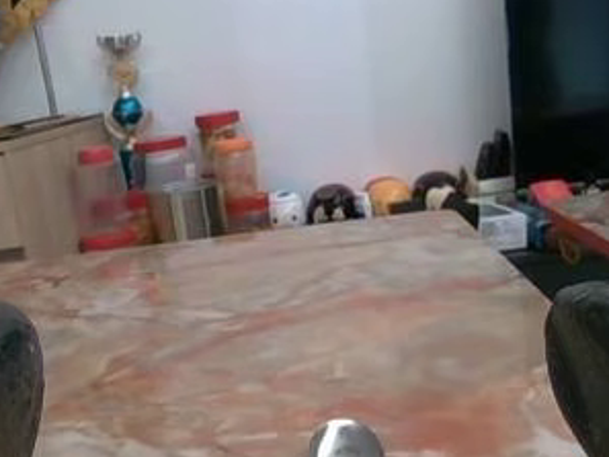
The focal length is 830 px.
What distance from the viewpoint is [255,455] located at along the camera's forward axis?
0.47 meters

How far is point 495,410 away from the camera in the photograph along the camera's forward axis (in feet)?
1.64

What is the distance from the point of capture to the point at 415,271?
0.84m

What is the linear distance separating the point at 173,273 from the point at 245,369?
34.9 cm

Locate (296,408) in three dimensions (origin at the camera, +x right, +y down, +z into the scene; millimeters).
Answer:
(-7, 118, 535)

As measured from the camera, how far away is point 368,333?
667 millimetres

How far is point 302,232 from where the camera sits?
3.512 ft

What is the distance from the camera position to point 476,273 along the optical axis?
80.3cm

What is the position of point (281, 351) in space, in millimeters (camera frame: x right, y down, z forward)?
(-20, 98, 651)

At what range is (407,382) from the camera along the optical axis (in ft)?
1.83

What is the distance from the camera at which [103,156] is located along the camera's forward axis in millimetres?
1478

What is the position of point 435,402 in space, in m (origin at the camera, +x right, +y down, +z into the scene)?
(0.079, 0.109, 0.519)

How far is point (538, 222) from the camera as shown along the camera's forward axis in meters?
1.47
